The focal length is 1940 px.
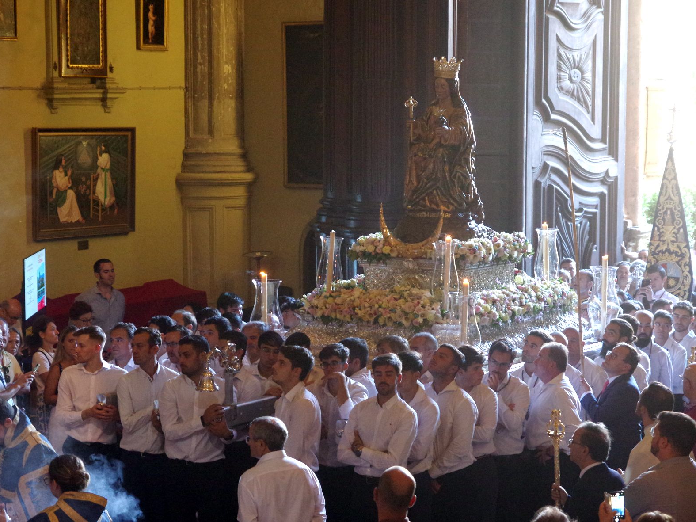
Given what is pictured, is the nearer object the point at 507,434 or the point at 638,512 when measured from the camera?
the point at 638,512

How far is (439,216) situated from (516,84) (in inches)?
271

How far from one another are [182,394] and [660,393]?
9.63 ft

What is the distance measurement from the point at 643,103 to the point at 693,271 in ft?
39.4

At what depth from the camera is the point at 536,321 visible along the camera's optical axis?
55.7 feet

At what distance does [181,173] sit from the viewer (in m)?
27.5

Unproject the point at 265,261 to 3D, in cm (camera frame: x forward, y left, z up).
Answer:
(2829, 120, -1)

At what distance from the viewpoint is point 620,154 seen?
2781cm

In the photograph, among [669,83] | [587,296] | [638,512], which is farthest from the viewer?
[669,83]

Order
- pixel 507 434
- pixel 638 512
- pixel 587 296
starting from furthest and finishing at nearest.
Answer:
pixel 587 296, pixel 507 434, pixel 638 512

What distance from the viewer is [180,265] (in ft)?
91.7

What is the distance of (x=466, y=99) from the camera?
941 inches

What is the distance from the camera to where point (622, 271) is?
20.8 m

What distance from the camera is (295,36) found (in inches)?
1088

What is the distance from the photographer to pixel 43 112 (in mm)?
23791

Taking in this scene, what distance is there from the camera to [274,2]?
27745 millimetres

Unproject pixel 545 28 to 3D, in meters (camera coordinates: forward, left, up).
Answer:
(24.66, -2.51, 2.95)

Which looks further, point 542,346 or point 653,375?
point 653,375

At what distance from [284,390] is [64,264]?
44.4 feet

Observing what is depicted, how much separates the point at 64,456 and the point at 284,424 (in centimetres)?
144

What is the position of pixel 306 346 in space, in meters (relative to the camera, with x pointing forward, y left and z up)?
(12.99, 0.28, -0.57)

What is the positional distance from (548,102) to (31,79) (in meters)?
6.53

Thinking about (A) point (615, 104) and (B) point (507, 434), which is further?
(A) point (615, 104)
